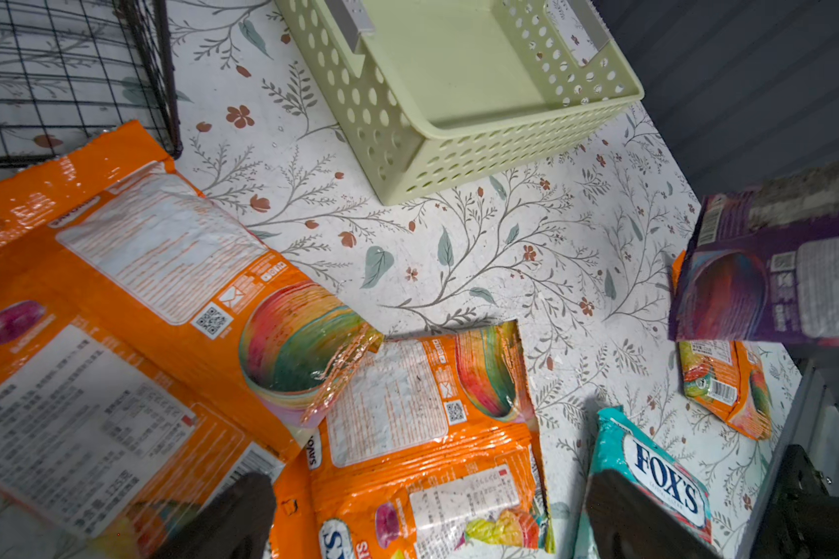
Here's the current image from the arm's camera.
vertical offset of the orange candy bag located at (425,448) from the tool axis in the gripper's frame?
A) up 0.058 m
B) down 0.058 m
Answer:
B) down 0.058 m
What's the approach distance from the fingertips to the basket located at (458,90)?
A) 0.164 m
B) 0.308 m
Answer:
B) 0.308 m
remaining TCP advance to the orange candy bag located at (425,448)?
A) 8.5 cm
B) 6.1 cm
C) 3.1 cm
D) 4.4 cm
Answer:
B) 6.1 cm
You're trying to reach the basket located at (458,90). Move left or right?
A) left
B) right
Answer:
B) right
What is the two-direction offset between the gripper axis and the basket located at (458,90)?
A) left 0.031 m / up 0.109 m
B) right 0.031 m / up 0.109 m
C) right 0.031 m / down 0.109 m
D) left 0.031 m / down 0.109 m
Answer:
B) right 0.031 m / up 0.109 m
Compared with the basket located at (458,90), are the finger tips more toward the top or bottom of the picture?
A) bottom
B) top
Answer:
A) bottom
